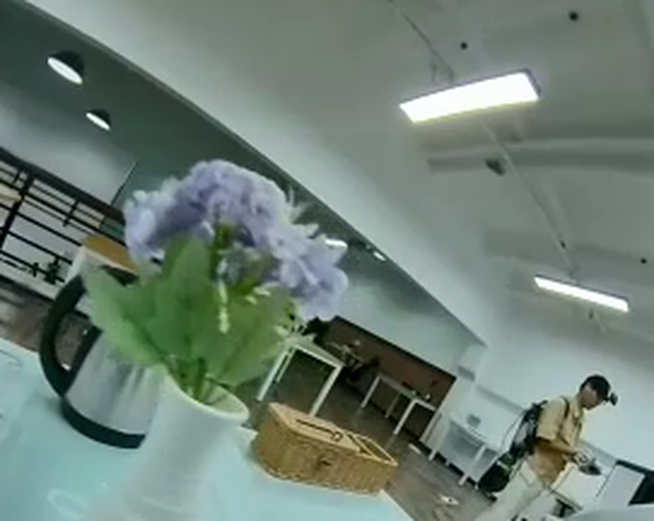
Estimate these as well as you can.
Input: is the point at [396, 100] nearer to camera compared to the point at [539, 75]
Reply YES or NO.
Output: NO.
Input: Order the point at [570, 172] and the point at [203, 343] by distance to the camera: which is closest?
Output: The point at [203, 343].
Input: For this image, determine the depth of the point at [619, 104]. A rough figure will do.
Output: 234 cm.
